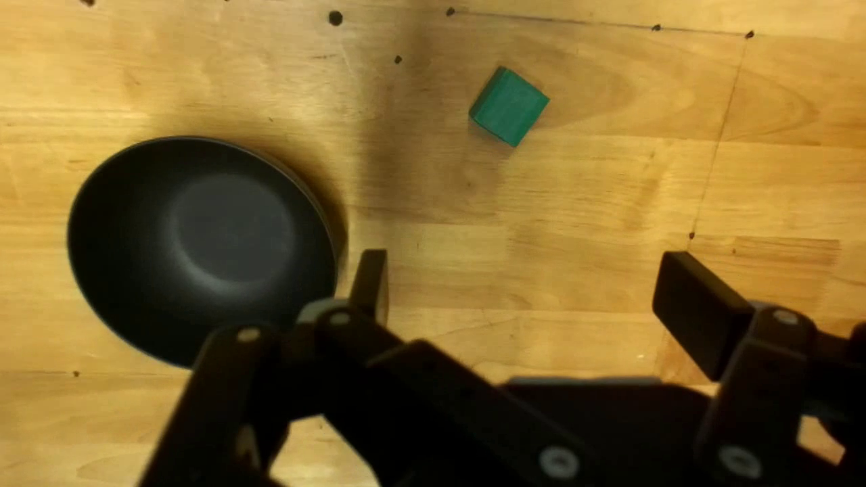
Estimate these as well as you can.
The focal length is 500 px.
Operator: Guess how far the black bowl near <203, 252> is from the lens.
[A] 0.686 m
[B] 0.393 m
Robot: [B]
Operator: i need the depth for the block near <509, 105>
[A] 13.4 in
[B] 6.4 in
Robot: [A]
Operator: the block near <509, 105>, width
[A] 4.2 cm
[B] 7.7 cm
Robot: [A]
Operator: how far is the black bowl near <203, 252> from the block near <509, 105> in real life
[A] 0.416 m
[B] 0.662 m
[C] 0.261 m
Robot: [C]
